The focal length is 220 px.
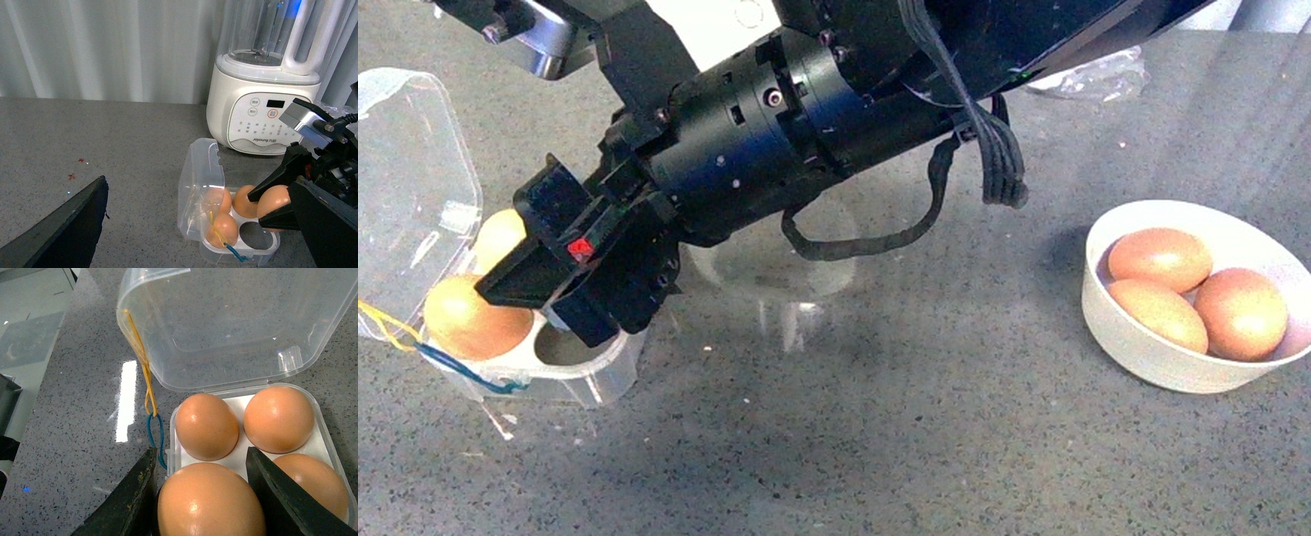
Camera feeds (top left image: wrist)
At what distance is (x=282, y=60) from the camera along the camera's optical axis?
1.399 ft

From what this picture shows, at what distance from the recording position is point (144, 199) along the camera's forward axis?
0.372 metres

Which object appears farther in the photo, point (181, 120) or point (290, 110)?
point (181, 120)

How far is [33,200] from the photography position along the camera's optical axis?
14.18 inches

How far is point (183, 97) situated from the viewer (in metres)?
0.698

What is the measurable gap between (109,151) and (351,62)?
2.268 feet

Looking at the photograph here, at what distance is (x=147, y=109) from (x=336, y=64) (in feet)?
1.825

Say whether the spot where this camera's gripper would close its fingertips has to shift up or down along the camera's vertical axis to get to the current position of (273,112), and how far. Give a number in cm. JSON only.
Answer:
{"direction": "up", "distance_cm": 6.9}

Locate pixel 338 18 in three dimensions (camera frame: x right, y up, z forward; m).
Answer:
(0.264, 0.198, 0.367)

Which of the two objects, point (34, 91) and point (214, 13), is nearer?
point (214, 13)

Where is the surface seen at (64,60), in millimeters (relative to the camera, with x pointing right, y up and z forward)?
(-326, 221, 634)

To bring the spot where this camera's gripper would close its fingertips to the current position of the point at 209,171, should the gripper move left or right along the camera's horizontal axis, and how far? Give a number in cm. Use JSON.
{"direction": "right", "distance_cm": 2.3}

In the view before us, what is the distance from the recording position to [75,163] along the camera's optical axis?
17.37 inches

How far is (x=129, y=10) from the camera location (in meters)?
0.563

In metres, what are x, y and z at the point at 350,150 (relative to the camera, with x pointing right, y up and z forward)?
(0.165, -0.012, 0.213)

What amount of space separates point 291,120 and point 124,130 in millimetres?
410

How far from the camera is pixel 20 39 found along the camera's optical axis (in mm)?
602

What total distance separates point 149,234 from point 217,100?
28.8cm

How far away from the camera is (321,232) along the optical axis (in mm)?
81

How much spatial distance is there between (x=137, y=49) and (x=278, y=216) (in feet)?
1.802

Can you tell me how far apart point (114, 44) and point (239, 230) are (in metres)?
0.557

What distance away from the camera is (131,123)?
0.585m

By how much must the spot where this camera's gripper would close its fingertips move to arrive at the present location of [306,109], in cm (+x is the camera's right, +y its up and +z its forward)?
(11.6, 4.9, 11.5)

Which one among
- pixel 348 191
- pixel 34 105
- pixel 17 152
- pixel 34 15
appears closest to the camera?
pixel 348 191

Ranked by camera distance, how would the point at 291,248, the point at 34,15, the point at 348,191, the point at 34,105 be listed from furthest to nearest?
the point at 34,105, the point at 34,15, the point at 291,248, the point at 348,191

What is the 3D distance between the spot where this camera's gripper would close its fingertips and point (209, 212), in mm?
143

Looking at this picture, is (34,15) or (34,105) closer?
(34,15)
